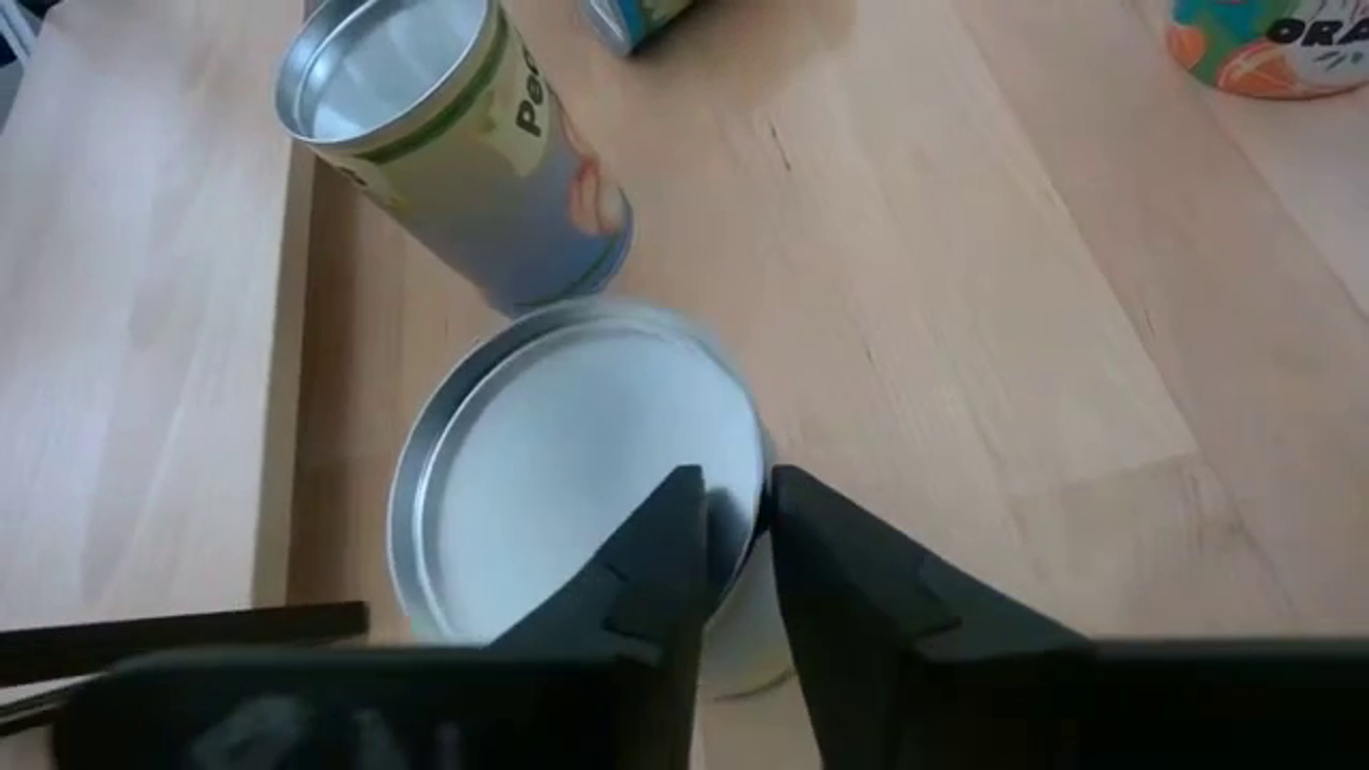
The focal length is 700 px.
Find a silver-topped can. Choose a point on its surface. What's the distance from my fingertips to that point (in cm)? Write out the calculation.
Where the fingertips would meet: at (749, 504), depth ≈ 10.9 cm
Silver-topped can: at (416, 97), depth ≈ 17.5 cm
Ahead = object depth - fingertip depth = 17.5 - 10.9 = 6.6 cm
Right of the fingertips ≈ -7.8 cm
Down from the fingertips ≈ -9.1 cm
Total distance = sqrt(ahead^2 + right^2 + down^2) = sqrt(6.6^2 + (-7.8)^2 + (-9.1)^2) = 13.7 cm
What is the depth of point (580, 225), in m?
0.231
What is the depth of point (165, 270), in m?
0.266
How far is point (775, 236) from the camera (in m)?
0.238
